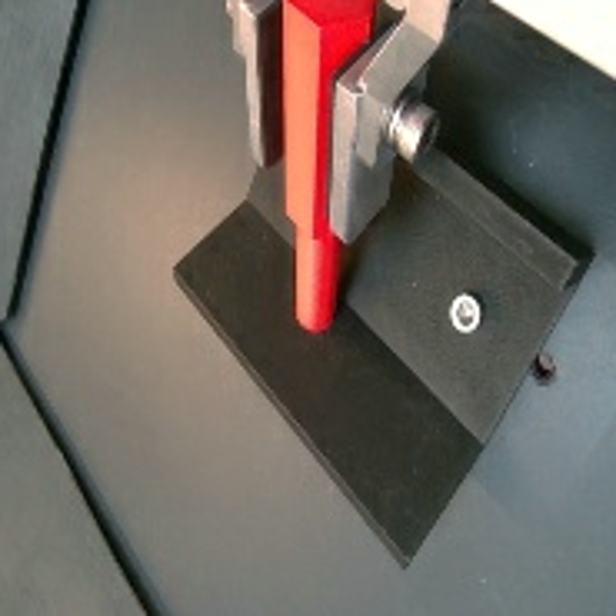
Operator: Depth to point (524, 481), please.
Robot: 6.9 in.
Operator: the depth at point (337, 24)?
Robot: 4.4 in.
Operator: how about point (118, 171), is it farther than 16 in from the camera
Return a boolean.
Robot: False
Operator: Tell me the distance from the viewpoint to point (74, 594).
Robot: 11.2 in.
